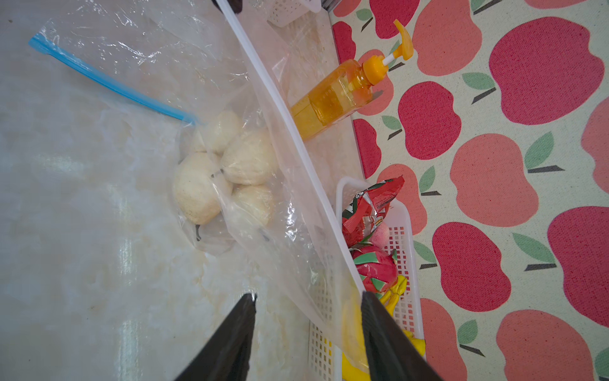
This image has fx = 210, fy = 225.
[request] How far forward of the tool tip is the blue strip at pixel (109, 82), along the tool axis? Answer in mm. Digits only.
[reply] 233
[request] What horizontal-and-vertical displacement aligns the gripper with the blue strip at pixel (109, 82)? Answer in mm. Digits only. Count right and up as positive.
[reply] [-254, 75]
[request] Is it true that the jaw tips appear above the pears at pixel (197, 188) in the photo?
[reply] no
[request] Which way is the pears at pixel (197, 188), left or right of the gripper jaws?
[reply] left
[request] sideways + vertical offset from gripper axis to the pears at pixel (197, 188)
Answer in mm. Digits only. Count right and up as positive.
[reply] [-133, -31]
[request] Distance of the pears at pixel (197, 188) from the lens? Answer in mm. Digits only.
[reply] 256
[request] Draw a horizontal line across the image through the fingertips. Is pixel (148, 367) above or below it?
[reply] below
